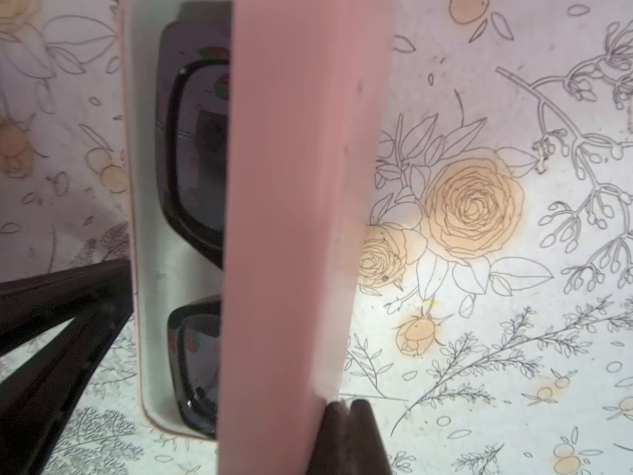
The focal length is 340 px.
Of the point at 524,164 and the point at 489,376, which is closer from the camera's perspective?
the point at 524,164

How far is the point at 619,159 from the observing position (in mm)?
131

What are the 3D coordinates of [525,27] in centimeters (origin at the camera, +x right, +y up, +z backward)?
(7.7, 7.2, -11.8)

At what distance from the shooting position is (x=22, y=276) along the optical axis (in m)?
0.16

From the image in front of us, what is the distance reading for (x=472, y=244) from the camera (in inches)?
5.68

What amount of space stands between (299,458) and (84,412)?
16.4 centimetres

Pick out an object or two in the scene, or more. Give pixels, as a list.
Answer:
- lid (301, 183)

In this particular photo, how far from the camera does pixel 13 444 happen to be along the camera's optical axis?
0.12 m

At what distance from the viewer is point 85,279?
0.458 ft

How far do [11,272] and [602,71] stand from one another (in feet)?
0.83

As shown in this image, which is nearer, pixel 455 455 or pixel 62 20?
pixel 62 20

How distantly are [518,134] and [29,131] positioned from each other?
0.19m

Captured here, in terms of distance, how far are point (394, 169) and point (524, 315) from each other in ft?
0.30

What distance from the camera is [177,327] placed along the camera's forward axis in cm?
14.2

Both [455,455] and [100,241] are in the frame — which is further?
[455,455]

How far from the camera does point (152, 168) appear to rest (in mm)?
127

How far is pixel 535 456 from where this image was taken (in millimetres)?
179

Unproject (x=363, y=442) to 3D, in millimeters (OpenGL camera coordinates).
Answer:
(11, -43, -76)
